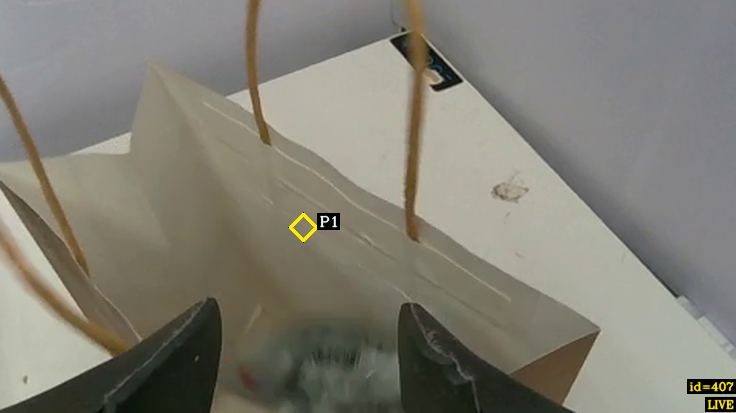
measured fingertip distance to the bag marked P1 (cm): 11
